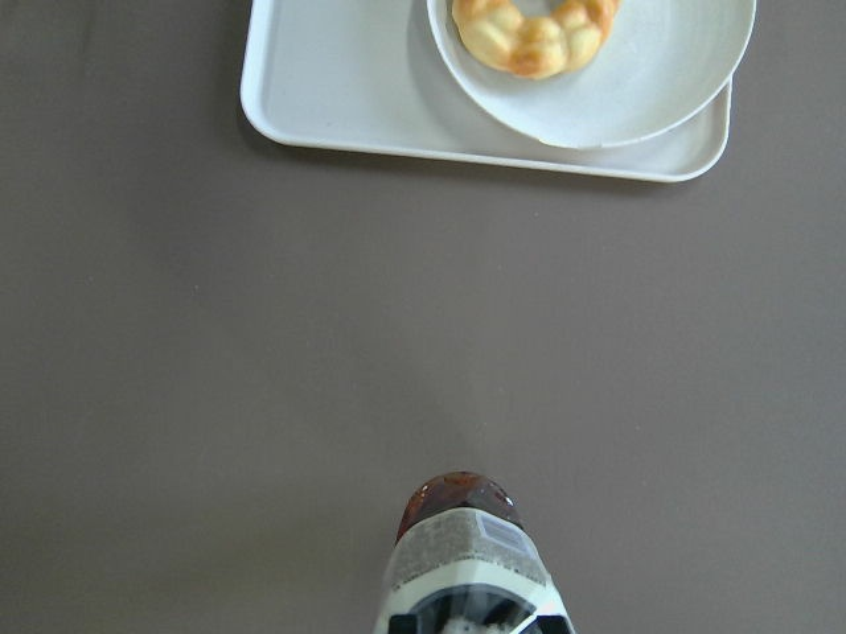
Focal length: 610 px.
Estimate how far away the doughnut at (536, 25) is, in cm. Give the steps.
True span: about 8.6 cm
Edge pixels: (461, 39), (604, 39)
Apparent span = 604 - 461 = 143 px
Distance = focal length * true span / apparent span = 610 * 8.6 / 143 = 36.7 cm
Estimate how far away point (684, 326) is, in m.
0.38
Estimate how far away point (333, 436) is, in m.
0.38
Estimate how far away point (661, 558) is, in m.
0.36
